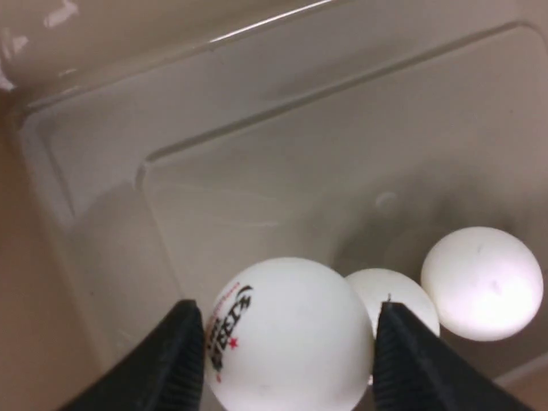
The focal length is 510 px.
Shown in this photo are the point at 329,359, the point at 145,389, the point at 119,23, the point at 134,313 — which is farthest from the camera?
the point at 134,313

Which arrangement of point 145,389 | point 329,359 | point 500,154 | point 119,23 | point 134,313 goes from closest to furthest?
point 145,389 < point 329,359 < point 119,23 < point 134,313 < point 500,154

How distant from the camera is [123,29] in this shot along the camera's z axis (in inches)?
6.62

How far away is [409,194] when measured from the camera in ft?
0.677

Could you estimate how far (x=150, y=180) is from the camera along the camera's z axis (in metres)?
0.192

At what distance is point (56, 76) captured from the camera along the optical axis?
18.0cm

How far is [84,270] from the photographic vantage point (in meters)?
0.186

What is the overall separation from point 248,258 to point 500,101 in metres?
0.122

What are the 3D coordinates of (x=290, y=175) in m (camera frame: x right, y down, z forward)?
(0.006, -0.012, 0.199)

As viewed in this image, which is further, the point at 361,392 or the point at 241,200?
the point at 241,200

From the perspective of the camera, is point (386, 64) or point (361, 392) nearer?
point (361, 392)

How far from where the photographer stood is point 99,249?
0.617ft

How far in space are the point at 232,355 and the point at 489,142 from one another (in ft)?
0.507

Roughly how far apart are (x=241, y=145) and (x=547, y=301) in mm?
141

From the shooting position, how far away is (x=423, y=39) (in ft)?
0.688

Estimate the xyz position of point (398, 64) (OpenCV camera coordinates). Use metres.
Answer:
(0.050, -0.057, 0.208)

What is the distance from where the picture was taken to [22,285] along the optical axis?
0.506 ft

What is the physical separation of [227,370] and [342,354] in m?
0.024

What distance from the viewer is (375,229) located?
0.204m

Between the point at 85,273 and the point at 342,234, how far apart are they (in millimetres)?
97

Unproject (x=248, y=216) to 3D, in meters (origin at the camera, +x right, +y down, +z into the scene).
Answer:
(-0.010, 0.004, 0.196)

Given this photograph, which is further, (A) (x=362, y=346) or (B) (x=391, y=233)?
(B) (x=391, y=233)

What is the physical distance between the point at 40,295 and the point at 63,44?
0.079 metres
